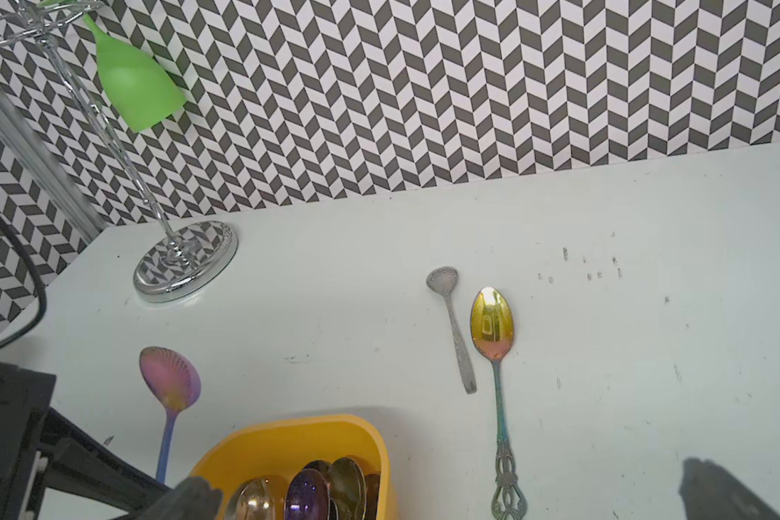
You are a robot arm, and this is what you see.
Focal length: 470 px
gripper tip distance to the box located at (293, 430):
0.316m.
